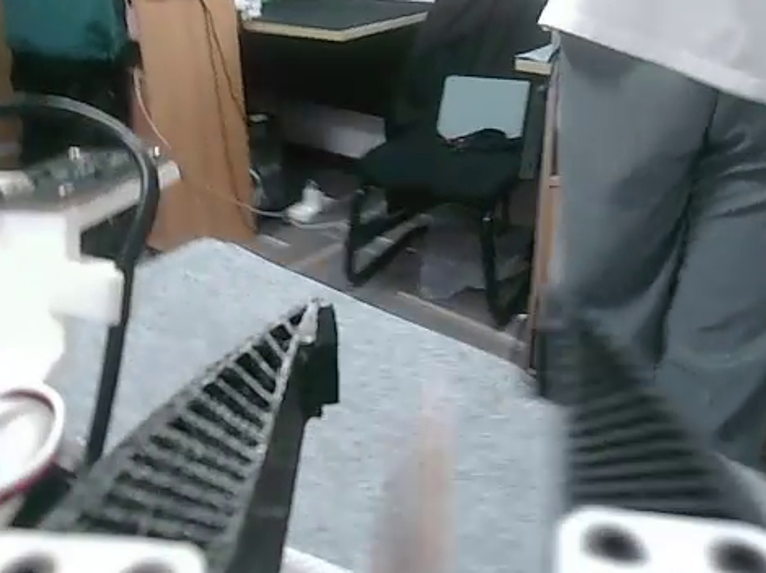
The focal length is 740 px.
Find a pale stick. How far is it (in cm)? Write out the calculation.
Location: (418, 507)
Endpoints: (385, 493), (454, 497)
Size in the image = √((454 − 385)² + (497 − 493)²) = 69 px
Real size ≈ 4.1 cm
Depth = focal length × real size ÷ size in the image = 740 × 4.1 ÷ 69 = 44.0 cm
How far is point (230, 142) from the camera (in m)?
2.06
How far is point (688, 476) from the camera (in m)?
0.09
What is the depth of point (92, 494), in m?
0.09
